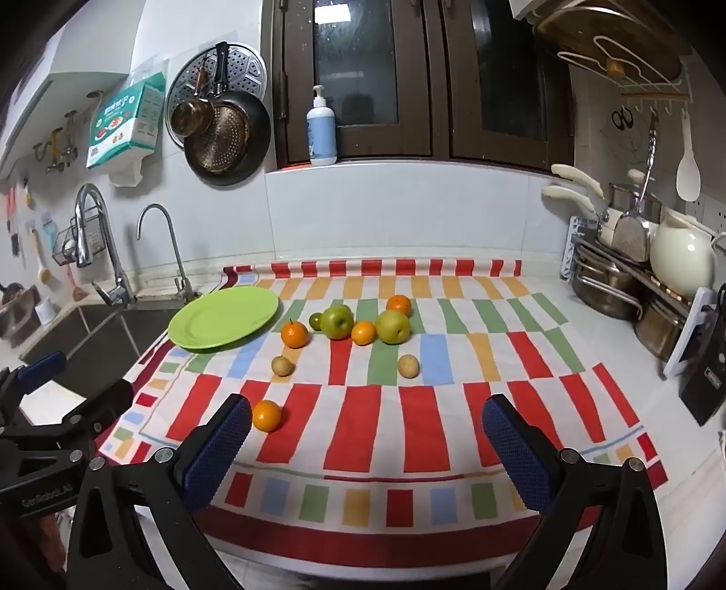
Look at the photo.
1. Say which is more distant from the camera: the point at (205,237) or the empty green plate at (225,322).
the point at (205,237)
2. Compare the depth of the striped cloth at (386,436) and the point at (144,259); which is closer to the camera?
the striped cloth at (386,436)
3. What's the z-distance of the point at (283,430) from the camera, in centimeters? A rough figure will do.
roughly 27 centimeters
4. What's the spatial distance between the striped cloth at (386,436) and the empty green plate at (225,322), in centimeters? A rough figure will do.
roughly 36 centimeters
